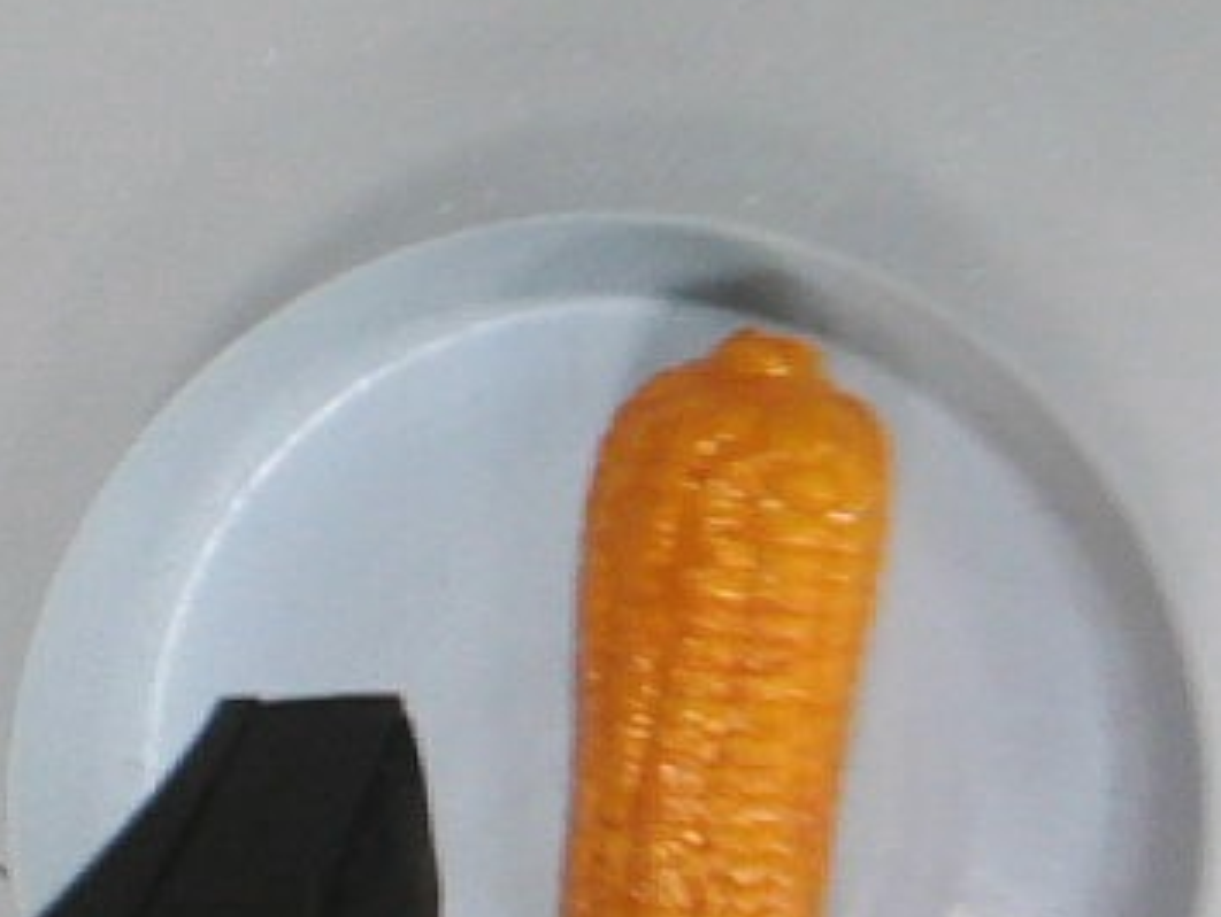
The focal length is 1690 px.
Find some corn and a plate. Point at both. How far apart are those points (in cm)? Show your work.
Corn: pixel (739, 491), depth ~ 23.4 cm
Plate: pixel (350, 508), depth ~ 28.0 cm
Offset across the image ~ 6.6 cm
Depth offset = 28.0 - 23.4 = 4.6 cm
Distance = sqrt(offset across the image**2 + depth offset**2) = sqrt(6.6**2 + 4.6**2) = 8.0 cm
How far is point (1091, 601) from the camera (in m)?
0.273
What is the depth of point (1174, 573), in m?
0.272
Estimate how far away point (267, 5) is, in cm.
27.7
